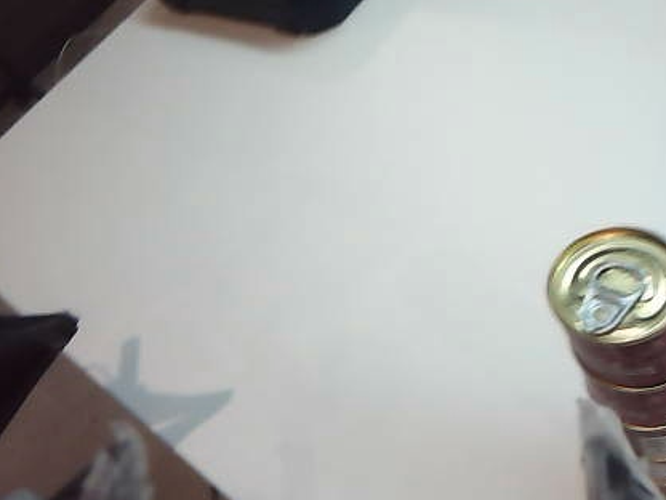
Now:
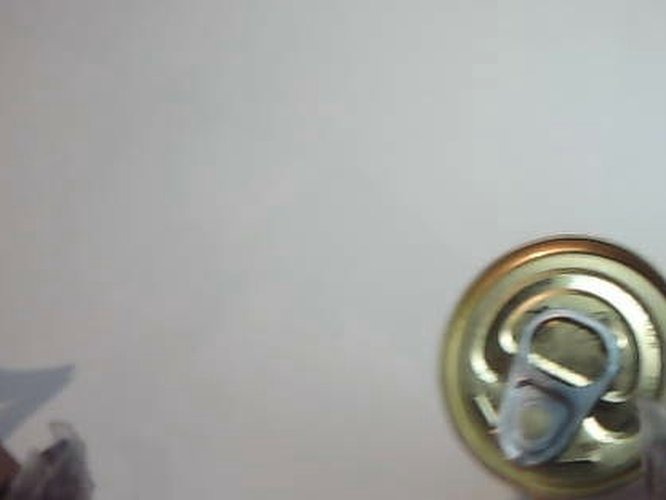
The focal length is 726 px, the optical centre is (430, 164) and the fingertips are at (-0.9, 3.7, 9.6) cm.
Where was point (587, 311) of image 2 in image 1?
[628, 263]
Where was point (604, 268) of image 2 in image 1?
[638, 243]
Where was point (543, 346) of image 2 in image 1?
[604, 281]
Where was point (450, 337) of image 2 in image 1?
[552, 276]
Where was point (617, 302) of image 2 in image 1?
[645, 260]
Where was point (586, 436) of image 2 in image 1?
[630, 319]
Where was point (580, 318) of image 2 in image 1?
[625, 266]
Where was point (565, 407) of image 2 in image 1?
[618, 306]
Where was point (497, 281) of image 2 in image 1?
[578, 250]
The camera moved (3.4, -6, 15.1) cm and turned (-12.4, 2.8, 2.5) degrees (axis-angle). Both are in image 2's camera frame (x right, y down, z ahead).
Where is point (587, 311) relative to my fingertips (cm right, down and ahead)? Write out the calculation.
Match in image 1: (628, 263)
Lens distortion: small
With the camera's turn undone = (628, 263) rotated by (12.4, -2.8, -2.5) degrees = (590, 97)
Shift in y = 97 - 311 = -214 px
Pixels from centre = 97 - 164 = -67 px
Depth = (focal length × move down - pixels from centre × move ahead) / shift = (726 × (-6) - (-67) × 15.1) / (-214) = (-4356 - (-1011.7)) / (-214) = -3344.3 / (-214) = 15.6 cm
Right of the camera = (x - centre x) × depth / focal length = (587 - 430) × 15.6 / 726 = 3.4 cm
Down from the camera = (y - centre y) × depth / focal length = (311 - 164) × 15.6 / 726 = 3.2 cm
From the fingertips = (right, down, depth) - fingertips = (3.4, 3.2, 15.6) - (-0.9, 3.7, 9.6) = (4.3, -0.5, 6.0) cm
Between the fingers? no
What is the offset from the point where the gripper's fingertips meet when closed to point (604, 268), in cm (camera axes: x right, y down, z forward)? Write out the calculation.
Match in image 1: (638, 243)
Lens distortion: small
With the camera's turn undone = (638, 243) rotated by (12.4, -2.8, -2.5) degrees = (600, 77)
Shift in y = 77 - 268 = -191 px
Pixels from centre = 77 - 164 = -87 px
Depth = (focal length × move down - pixels from centre × move ahead) / shift = (726 × (-6) - (-87) × 15.1) / (-191) = (-4356 - (-1313.7)) / (-191) = -3042.3 / (-191) = 15.9 cm
Right of the camera = (x - centre x) × depth / focal length = (604 - 430) × 15.9 / 726 = 3.8 cm
Down from the camera = (y - centre y) × depth / focal length = (268 - 164) × 15.9 / 726 = 2.3 cm
From the fingertips = (right, down, depth) - fingertips = (3.8, 2.3, 15.9) - (-0.9, 3.7, 9.6) = (4.7, -1.4, 6.3) cm
Between the fingers? no
